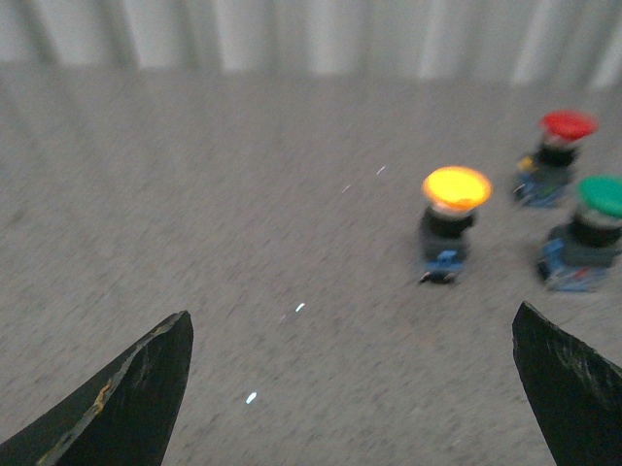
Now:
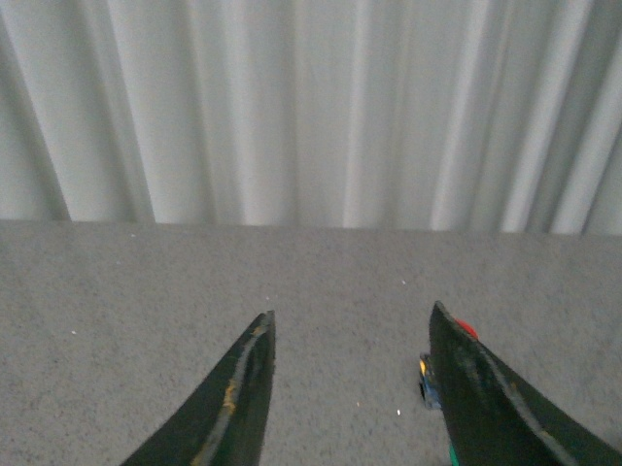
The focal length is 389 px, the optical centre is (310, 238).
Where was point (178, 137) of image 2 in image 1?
out of view
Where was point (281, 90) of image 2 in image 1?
out of view
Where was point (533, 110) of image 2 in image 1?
out of view
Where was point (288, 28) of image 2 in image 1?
out of view
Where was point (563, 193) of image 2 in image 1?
out of view
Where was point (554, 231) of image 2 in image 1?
out of view
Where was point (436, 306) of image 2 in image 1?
on the gripper
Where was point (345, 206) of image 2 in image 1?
[426, 59]
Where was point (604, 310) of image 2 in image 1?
out of view
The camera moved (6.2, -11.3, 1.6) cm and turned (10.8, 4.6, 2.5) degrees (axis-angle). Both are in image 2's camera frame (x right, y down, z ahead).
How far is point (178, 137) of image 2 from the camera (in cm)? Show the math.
Same point in image 1: out of view, so can't triangulate
Depth ≈ 60.4 cm
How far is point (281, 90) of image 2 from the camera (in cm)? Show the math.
Same point in image 1: out of view, so can't triangulate
Depth ≈ 56.3 cm
